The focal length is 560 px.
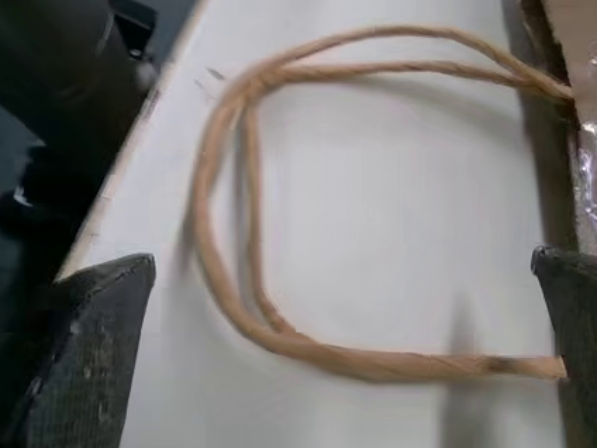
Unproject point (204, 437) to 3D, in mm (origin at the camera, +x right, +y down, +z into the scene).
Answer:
(-17, 38, 99)

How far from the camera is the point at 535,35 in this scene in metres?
0.179

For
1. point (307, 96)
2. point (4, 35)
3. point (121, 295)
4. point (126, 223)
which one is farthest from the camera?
point (4, 35)

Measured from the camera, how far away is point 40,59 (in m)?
0.322

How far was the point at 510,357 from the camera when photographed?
0.123 m

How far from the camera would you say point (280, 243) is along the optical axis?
0.122m

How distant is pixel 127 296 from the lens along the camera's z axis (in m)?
0.087

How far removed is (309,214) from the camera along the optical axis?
0.420 ft

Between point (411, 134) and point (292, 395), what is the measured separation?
0.077 metres

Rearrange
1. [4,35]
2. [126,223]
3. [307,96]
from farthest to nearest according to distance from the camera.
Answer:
1. [4,35]
2. [307,96]
3. [126,223]

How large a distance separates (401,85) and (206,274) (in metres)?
0.081

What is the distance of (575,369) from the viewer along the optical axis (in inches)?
3.58

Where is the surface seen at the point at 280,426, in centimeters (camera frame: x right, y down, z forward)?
(-0.3, 3.8, 10.4)

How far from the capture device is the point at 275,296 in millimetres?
116

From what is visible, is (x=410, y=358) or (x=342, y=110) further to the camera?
(x=342, y=110)

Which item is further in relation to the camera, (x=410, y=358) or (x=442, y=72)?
(x=442, y=72)

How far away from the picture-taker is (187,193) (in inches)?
4.57

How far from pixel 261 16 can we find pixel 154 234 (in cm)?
6.7

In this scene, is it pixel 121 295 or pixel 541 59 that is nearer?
pixel 121 295

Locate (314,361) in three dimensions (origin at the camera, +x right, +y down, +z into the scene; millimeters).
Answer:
(3, 27, 110)

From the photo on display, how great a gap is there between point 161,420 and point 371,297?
51mm

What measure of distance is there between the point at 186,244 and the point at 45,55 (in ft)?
0.871

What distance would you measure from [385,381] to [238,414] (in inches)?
1.20
